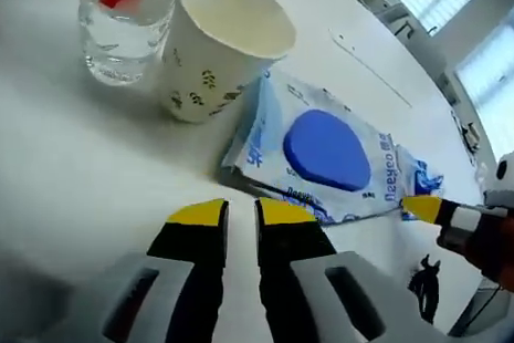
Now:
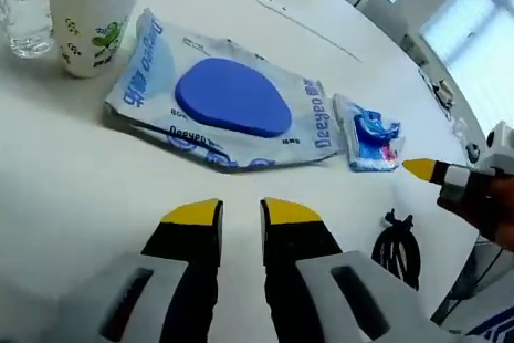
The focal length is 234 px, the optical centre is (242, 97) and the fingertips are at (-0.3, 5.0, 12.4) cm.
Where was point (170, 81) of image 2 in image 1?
[279, 134]
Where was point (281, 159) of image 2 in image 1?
[362, 214]
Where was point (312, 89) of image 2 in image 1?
[385, 143]
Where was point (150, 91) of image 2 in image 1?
[265, 146]
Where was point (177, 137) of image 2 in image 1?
[291, 197]
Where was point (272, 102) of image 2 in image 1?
[357, 156]
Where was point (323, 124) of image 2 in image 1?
[392, 179]
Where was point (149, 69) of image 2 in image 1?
[265, 122]
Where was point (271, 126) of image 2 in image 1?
[356, 181]
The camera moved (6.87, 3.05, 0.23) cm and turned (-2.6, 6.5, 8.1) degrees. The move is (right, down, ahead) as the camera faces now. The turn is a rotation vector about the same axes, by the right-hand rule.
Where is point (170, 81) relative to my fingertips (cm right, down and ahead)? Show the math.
Match in image 1: (279, 134)
Lens distortion: small
With the camera's turn undone = (279, 134) rotated by (2.6, -6.5, -8.1) degrees = (256, 119)
Shift in x = 256 - 170 = 86 px
Pixels from centre = 256 - 242 = 14 px
Depth = (focal length * move right - pixels from centre * move ahead) / shift = (234 * 6.87 - 14 * 0.23) / 86 = (1607.58 - 3.22) / 86 = 1604.36 / 86 = 18.7 cm
Right of the camera = (x - centre x) * depth / focal length = (170 - 242) * 18.7 / 234 = -5.8 cm
Down from the camera = (y - centre y) * depth / focal length = (81 - 97) * 18.7 / 234 = -1.3 cm
From the fingertips = (right, down, depth) - fingertips = (-5.8, -1.3, 18.7) - (-0.3, 5.0, 12.4) = (-5.5, -6.3, 6.3) cm
Between the fingers? no
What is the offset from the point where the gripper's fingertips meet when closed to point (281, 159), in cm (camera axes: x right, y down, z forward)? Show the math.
Match in image 1: (362, 214)
Lens distortion: too large to triangulate
Depth ≈ 18.6 cm
Right of the camera ≈ 3.2 cm
Down from the camera ≈ 5.1 cm
From the fingertips = (right, down, depth) - fingertips = (3.2, 5.1, 18.6) - (-0.3, 5.0, 12.4) = (3.5, 0.1, 6.2) cm
Between the fingers? no
